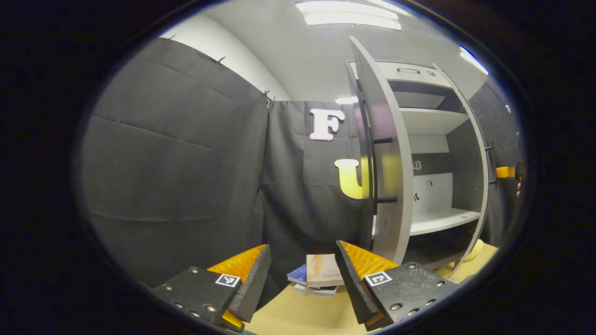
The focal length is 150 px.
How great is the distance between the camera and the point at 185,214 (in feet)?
1.539

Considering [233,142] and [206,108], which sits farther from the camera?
[233,142]

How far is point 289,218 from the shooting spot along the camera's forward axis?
914 millimetres

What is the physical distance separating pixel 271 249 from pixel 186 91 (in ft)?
3.945

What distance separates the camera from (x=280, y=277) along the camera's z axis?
82.9cm

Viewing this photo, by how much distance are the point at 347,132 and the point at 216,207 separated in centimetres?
103.7

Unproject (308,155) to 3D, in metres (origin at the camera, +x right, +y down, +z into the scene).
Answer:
(0.074, -0.119, 1.025)

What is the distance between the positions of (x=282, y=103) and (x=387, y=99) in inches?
47.92

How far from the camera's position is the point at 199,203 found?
21.49 inches

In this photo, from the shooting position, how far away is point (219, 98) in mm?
699

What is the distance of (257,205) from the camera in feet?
3.023

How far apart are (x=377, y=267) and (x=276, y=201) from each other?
90.5 cm

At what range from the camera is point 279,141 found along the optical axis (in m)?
1.074

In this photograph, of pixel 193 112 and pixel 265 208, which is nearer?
pixel 193 112

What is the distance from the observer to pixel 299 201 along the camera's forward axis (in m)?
0.932

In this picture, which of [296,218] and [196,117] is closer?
[196,117]

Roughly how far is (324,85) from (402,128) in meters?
2.771

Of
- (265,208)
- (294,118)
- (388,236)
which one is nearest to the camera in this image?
(388,236)

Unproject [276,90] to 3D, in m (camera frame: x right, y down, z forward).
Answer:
(-0.363, -1.530, 2.163)

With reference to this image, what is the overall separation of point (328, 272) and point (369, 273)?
0.586 metres

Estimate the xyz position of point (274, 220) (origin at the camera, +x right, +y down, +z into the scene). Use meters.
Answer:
(-0.160, 0.379, 0.923)

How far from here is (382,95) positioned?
0.178 metres

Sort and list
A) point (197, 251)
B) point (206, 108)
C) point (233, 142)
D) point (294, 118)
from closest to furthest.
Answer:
point (197, 251), point (206, 108), point (233, 142), point (294, 118)
